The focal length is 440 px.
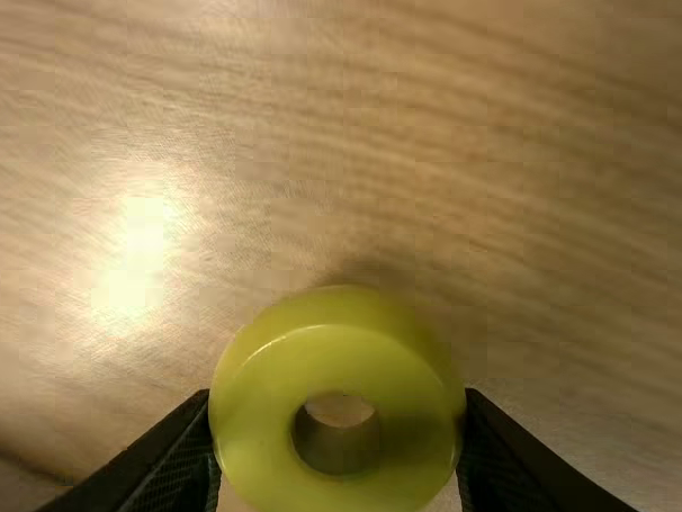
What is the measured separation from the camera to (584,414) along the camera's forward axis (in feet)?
0.372

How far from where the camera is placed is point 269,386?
76 mm

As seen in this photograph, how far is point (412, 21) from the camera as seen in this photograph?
0.318 ft

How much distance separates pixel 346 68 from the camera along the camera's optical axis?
0.099 metres

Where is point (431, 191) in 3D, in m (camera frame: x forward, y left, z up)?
(0.104, -0.021, 0.015)

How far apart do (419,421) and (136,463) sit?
0.045m

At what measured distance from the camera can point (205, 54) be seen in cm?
10.0

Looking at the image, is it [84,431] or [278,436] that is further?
[84,431]

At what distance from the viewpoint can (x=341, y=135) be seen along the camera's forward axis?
0.335 ft

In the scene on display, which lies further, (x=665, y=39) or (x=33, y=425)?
(x=33, y=425)

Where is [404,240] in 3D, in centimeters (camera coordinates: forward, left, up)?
(10.7, -1.5, 0.4)

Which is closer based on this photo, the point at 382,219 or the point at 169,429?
the point at 169,429

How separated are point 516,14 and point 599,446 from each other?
109 mm

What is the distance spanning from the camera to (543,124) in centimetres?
10.0

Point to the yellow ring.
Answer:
[253,420]

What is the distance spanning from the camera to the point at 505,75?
0.323ft

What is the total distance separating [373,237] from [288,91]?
0.040 meters

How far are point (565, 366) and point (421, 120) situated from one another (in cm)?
7.1
